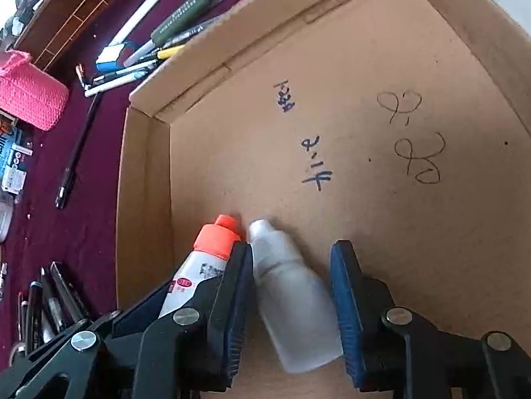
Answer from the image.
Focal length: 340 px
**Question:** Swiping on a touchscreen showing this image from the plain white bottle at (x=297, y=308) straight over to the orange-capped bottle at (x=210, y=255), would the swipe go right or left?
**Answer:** Left.

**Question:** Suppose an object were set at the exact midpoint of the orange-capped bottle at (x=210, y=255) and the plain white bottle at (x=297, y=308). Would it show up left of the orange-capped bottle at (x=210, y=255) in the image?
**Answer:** No.

